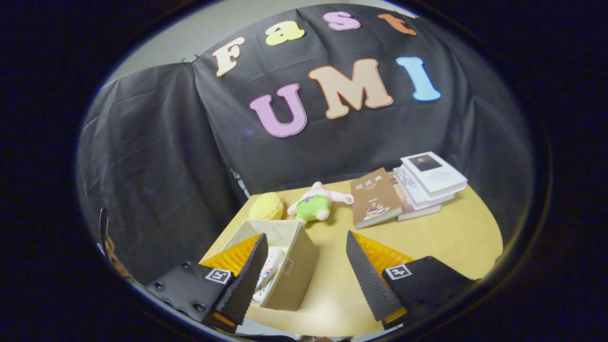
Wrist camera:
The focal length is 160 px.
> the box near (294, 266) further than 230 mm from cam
yes
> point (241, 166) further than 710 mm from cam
yes
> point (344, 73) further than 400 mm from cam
yes
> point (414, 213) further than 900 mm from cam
no
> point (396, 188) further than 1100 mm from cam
no
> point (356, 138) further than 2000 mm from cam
no
